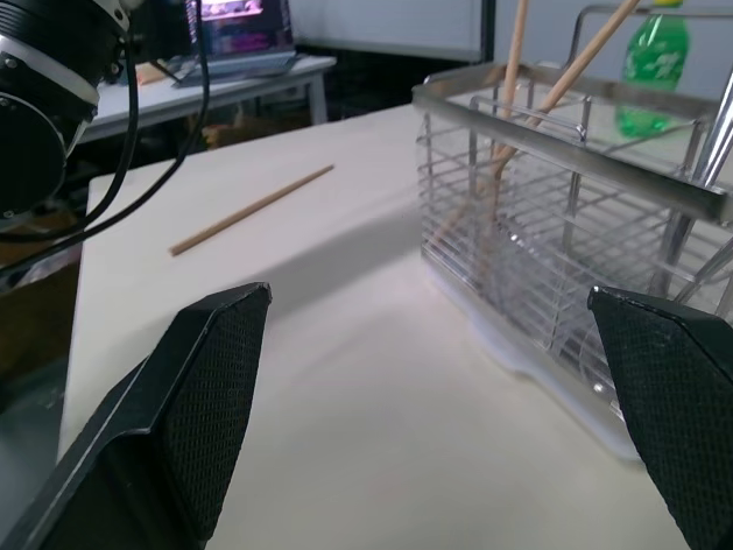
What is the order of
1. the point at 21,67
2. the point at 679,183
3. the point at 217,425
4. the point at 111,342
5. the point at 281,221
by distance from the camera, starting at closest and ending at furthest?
the point at 217,425
the point at 679,183
the point at 21,67
the point at 111,342
the point at 281,221

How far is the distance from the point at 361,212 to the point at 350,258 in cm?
8.7

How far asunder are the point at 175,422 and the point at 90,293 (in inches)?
15.80

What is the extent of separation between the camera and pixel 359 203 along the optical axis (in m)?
0.488

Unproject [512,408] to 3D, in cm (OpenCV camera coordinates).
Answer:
(7.9, 7.3, 25.0)

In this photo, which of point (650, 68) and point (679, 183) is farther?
point (650, 68)

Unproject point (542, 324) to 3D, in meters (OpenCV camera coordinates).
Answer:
(0.104, 0.029, 0.271)

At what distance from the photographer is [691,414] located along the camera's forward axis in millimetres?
69

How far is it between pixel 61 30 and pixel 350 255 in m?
0.250

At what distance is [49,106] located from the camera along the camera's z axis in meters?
0.224

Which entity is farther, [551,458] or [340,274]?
[340,274]

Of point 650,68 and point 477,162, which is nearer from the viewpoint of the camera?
point 477,162

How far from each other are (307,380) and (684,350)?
0.237 meters

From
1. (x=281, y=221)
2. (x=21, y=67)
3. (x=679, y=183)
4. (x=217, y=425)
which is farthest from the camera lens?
(x=281, y=221)

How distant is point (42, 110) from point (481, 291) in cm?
27.1

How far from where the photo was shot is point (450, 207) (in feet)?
1.045

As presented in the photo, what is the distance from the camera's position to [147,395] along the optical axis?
2.37 inches

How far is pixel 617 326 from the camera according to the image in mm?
91

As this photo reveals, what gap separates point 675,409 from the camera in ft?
0.238

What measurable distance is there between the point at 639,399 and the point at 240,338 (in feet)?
0.239

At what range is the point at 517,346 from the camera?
284 mm

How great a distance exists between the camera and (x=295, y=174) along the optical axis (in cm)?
57.5

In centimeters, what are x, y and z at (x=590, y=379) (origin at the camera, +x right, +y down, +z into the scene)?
(12.0, 5.6, 24.6)
